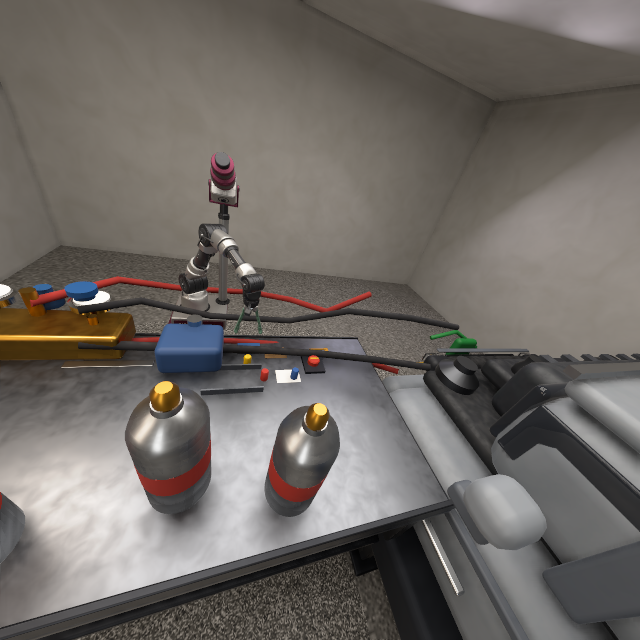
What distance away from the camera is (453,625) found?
0.994m

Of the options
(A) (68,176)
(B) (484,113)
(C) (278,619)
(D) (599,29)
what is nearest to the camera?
(C) (278,619)

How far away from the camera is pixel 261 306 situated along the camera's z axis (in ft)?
10.885

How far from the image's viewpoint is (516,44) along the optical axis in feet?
7.608

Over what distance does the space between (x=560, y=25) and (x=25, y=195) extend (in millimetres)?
5534

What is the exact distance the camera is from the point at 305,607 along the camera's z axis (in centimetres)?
121.4

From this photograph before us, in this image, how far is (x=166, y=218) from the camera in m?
3.500

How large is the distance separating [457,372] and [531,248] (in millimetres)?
2966

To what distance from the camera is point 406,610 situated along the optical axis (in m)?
1.033

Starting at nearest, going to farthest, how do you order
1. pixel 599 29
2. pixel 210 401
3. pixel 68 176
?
pixel 210 401, pixel 599 29, pixel 68 176

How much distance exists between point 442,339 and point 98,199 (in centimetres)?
526.7

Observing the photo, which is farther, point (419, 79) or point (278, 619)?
point (419, 79)

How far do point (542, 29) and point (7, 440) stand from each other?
4.311 m

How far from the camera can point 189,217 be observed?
11.698ft

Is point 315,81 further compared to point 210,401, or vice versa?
point 315,81

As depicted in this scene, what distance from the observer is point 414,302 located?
4.691 meters

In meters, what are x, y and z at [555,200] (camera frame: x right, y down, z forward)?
(2.906, -1.475, 2.952)

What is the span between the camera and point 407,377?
165.5cm

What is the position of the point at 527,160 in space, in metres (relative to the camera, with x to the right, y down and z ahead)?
(2.826, -2.172, 3.257)

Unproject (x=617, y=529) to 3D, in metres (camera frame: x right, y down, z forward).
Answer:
(0.850, 0.598, 0.683)

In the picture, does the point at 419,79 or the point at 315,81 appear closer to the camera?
the point at 315,81

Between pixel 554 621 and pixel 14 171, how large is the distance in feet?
17.045

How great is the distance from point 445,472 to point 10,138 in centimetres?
493.3
